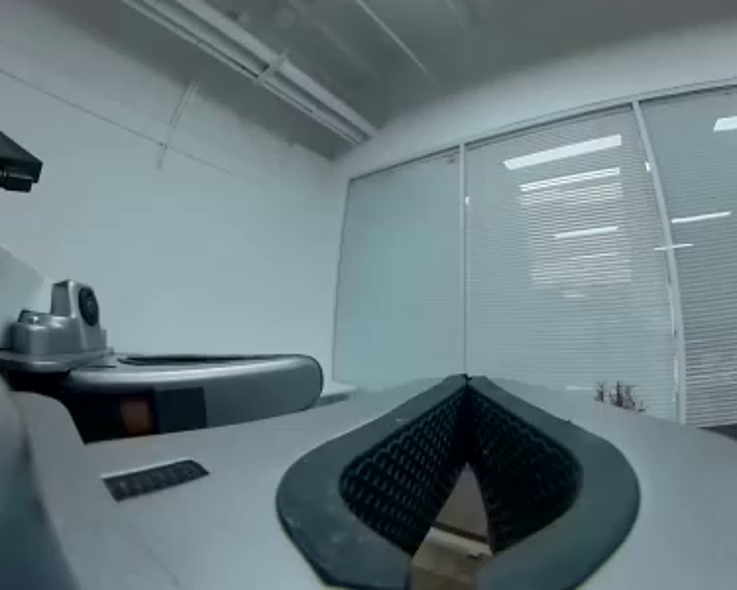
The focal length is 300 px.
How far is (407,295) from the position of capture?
1.84 meters

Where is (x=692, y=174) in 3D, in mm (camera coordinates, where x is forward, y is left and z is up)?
(735, -1437, 490)

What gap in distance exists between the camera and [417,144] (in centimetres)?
189.8

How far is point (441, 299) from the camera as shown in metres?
1.68

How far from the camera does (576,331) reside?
115.1cm

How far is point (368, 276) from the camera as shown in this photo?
2.08m

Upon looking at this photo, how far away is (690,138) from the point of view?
71.8 centimetres

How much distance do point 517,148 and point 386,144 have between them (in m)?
1.07

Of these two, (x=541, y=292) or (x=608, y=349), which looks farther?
(x=541, y=292)

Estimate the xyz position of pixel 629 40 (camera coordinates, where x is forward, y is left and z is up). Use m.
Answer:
(0.863, -1.446, 1.483)

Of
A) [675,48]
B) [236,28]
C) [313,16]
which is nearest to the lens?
[675,48]

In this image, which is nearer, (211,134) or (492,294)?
(492,294)

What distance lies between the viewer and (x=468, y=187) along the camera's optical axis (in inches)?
63.30

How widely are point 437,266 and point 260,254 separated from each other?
1.18m

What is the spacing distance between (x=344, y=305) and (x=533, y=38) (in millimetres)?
2349

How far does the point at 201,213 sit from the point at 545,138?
6.948 feet

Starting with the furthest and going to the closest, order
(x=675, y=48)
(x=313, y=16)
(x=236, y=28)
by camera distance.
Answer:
(x=313, y=16) > (x=236, y=28) > (x=675, y=48)

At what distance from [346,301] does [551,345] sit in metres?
1.40

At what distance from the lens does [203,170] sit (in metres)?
1.82

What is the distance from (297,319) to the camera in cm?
217.3

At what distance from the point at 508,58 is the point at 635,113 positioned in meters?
1.01

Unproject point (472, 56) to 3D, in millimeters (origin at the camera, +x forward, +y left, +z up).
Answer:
(1647, -663, 1757)

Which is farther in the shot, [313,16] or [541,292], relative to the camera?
[313,16]
